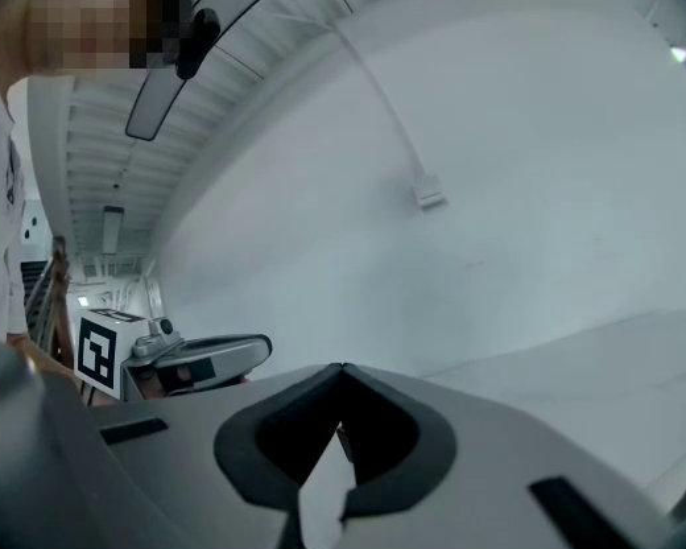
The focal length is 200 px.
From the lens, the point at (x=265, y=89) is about 905 millimeters away.
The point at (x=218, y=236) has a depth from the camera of 1150 millimeters.
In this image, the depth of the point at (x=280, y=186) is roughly 868 millimeters.
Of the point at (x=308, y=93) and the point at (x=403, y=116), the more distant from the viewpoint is the point at (x=308, y=93).
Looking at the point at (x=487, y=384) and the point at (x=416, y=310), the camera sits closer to the point at (x=487, y=384).
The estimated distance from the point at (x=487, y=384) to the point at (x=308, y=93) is 1351 millimeters.
